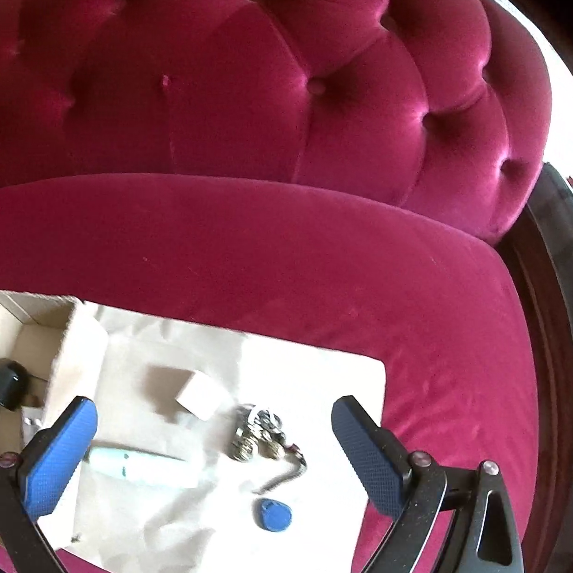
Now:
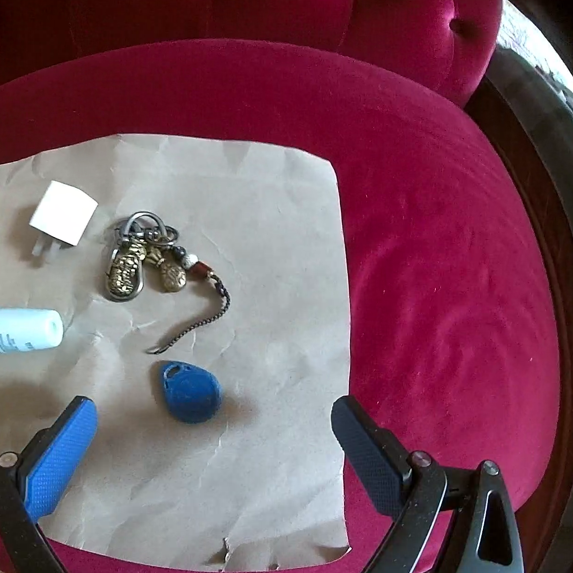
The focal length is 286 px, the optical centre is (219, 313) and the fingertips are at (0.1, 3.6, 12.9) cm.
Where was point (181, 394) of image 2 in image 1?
[272, 517]
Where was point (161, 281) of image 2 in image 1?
[266, 451]
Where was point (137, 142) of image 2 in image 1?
[256, 341]
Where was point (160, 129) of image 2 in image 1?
[271, 328]
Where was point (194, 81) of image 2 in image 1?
[292, 263]
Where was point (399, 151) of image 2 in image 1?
[433, 338]
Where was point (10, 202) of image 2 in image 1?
[140, 355]
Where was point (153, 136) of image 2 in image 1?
[268, 339]
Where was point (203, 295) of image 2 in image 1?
[290, 461]
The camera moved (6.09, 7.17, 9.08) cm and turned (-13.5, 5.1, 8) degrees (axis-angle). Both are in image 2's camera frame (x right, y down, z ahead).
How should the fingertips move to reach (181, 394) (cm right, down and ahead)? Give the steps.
In image 1: (272, 517)
Lens distortion: too large to triangulate
Depth by eye ≈ 12.8 cm
Right of the camera = (x − centre x) × depth ÷ focal length = (181 − 219) × 12.8 ÷ 286 = -1.7 cm
Down from the camera = (y − centre y) × depth ÷ focal length = (394 − 313) × 12.8 ÷ 286 = 3.6 cm
Offset = (right, down, depth) − fingertips = (-1.7, 3.6, 12.8) − (0.1, 3.6, 12.9) = (-1.8, 0.0, -0.1) cm
Between the fingers? yes
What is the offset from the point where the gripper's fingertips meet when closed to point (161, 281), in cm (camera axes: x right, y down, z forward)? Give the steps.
In image 1: (266, 451)
Lens distortion: too large to triangulate
Depth by eye ≈ 14.4 cm
Right of the camera = (x − centre x) × depth ÷ focal length = (161 − 219) × 14.4 ÷ 286 = -2.9 cm
Down from the camera = (y − centre y) × depth ÷ focal length = (281 − 313) × 14.4 ÷ 286 = -1.6 cm
Offset = (right, down, depth) − fingertips = (-2.9, -1.6, 14.4) − (0.1, 3.6, 12.9) = (-3.0, -5.2, 1.5) cm
Between the fingers? no
